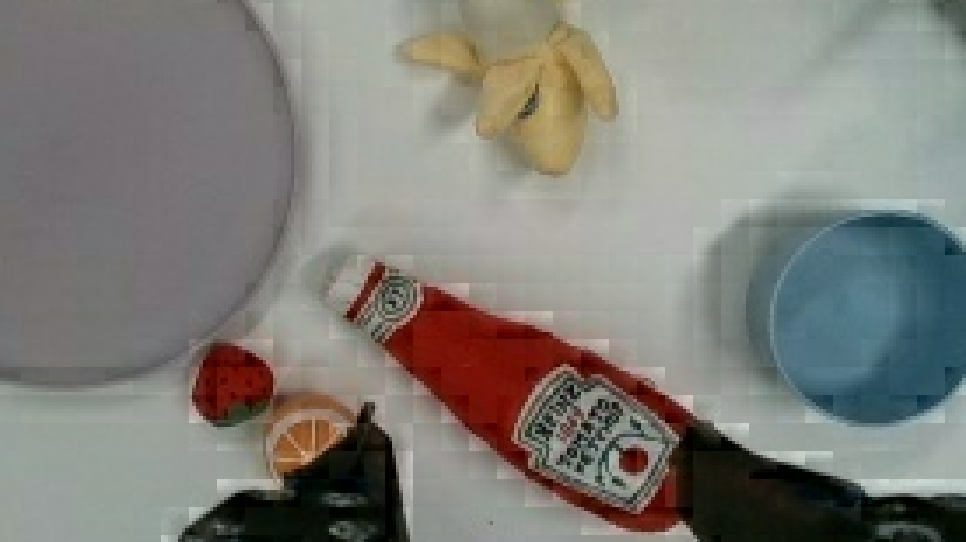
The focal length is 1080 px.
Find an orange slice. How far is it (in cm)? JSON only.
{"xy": [306, 431], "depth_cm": 53.7}
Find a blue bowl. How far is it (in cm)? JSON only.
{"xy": [876, 316], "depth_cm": 56.3}
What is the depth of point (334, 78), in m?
0.574
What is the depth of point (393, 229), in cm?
57.1
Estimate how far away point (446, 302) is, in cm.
54.1
